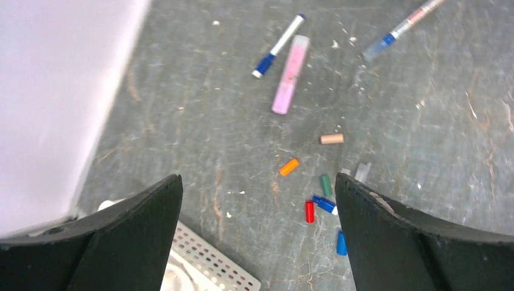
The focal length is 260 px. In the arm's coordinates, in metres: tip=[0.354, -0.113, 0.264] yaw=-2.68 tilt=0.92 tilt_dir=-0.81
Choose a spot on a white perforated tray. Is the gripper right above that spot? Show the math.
White perforated tray: pixel (220, 270)
Spot straight below the gripper: (321, 156)
Gap right in the image ≈ -0.145 m
Gap up in the image ≈ -0.173 m
Image right, in the arm's axes = (cos(yaw), sin(yaw)) = (cos(-2.68), sin(-2.68)) = (-0.895, -0.445)
Image up, in the arm's axes = (-sin(yaw), cos(yaw)) = (0.445, -0.895)
Move = gap right × image right + gap up × image up = -0.145 × (-0.895, -0.445) + (-0.173) × (0.445, -0.895) = (0.053, 0.219) m
Target = tip + move = (0.354, -0.113) + (0.053, 0.219) = (0.407, 0.106) m
Length of the move = √(0.053² + 0.219²) = 0.225 m
Lined up (within 0.02 m)? 0.225 ≥ 0.02, so no
